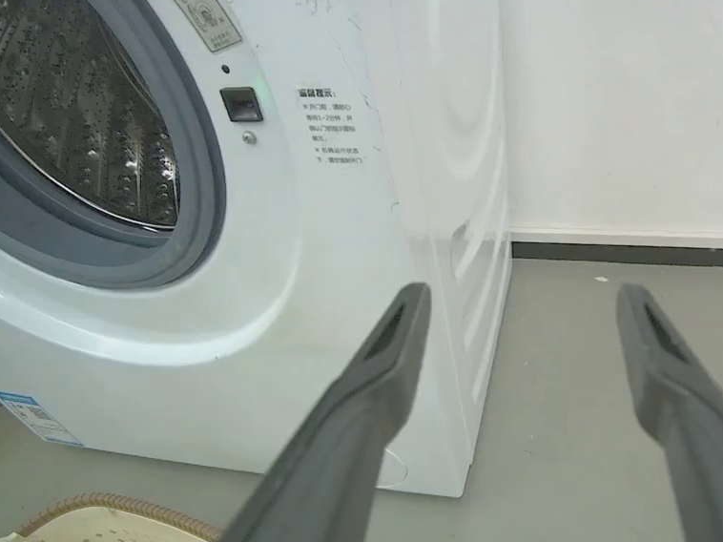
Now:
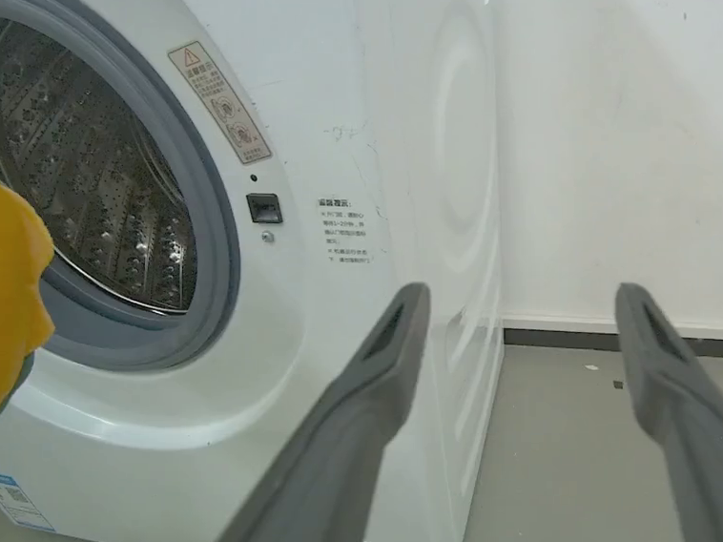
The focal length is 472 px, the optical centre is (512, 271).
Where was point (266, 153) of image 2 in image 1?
[236, 37]
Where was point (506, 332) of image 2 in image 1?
[515, 245]
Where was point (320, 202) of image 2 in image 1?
[300, 93]
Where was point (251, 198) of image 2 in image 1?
[226, 94]
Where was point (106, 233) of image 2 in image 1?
[92, 151]
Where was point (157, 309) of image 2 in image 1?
[149, 226]
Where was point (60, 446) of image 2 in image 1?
[72, 365]
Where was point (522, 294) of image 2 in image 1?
[530, 204]
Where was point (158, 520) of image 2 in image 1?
[179, 432]
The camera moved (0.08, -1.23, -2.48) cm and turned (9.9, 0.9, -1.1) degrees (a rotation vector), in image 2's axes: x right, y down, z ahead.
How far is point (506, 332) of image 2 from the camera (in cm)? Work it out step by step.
Match in image 1: (515, 245)
Lens distortion: small
With the camera's turn undone = (515, 245) rotated by (-9.9, -0.9, 1.1) degrees = (507, 327)
Shift in y = 327 - 332 = -5 px, too small to triangulate
Estimated depth ≈ 95.8 cm
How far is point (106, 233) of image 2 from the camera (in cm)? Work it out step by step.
Match in image 1: (92, 151)
Lens distortion: too large to triangulate
Estimated depth ≈ 54.2 cm
